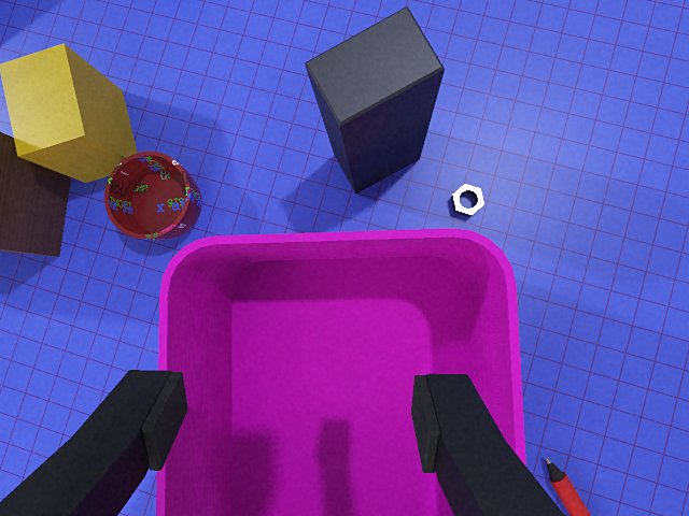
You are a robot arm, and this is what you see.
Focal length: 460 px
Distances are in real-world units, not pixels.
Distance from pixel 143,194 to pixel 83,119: 4 cm
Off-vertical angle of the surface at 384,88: 90 degrees
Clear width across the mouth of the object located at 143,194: 4 cm
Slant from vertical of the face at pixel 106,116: 0 degrees
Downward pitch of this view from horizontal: 83 degrees
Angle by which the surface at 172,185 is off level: 0 degrees
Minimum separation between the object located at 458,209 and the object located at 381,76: 2 cm
